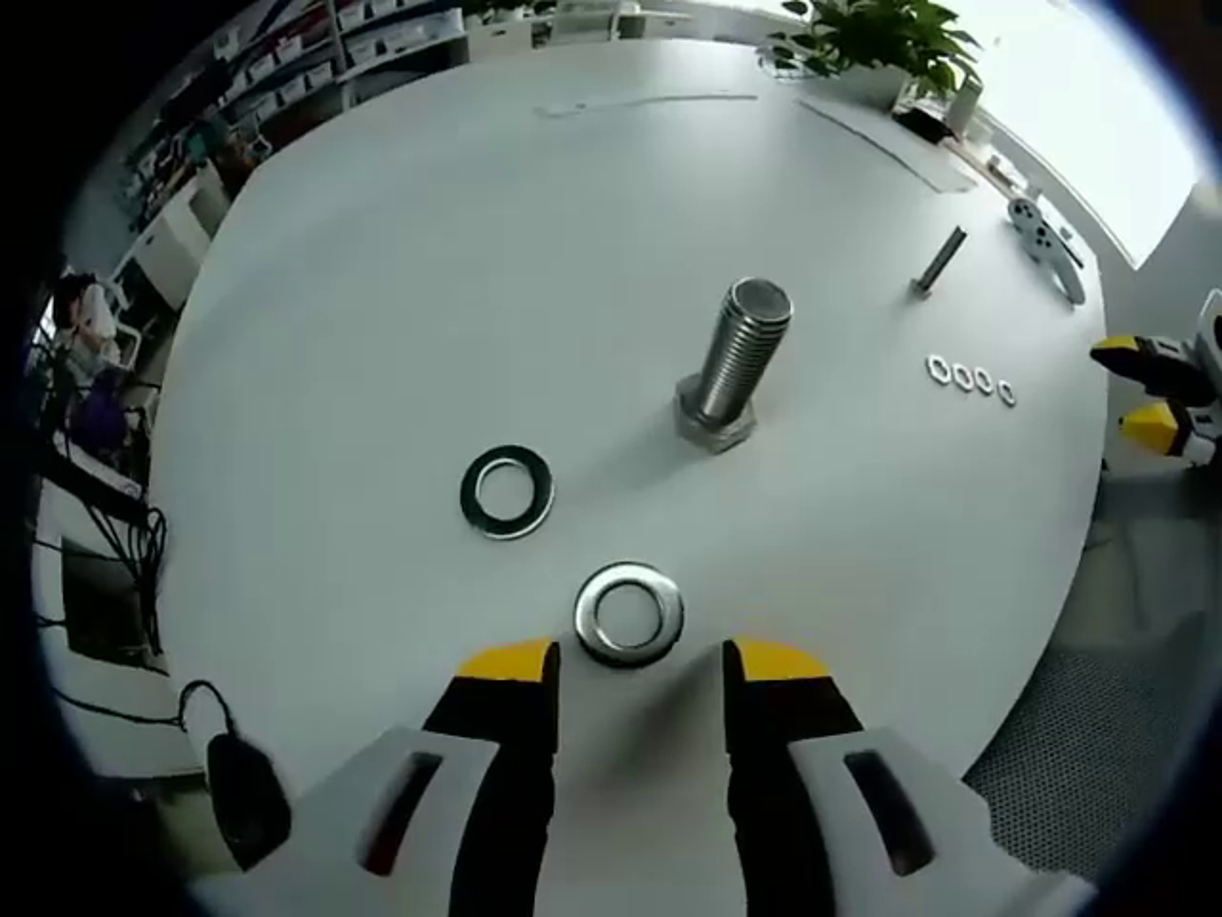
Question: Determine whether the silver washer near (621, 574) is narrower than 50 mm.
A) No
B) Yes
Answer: B)

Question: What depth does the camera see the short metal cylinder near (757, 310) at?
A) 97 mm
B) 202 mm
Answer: A)

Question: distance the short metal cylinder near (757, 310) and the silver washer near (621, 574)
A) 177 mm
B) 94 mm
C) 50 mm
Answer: B)

